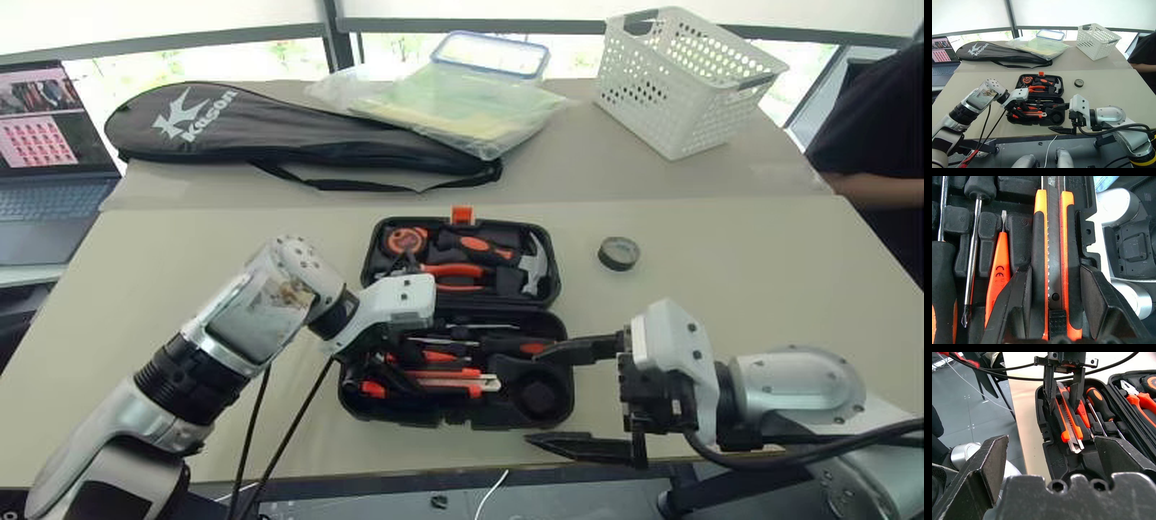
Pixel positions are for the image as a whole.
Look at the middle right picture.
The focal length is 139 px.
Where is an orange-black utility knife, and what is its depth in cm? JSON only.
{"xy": [1052, 263], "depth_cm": 10.8}
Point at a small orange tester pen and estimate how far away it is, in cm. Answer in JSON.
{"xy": [999, 277], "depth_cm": 9.6}
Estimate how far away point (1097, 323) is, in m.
0.070
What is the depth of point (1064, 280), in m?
0.103
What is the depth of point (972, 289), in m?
0.096
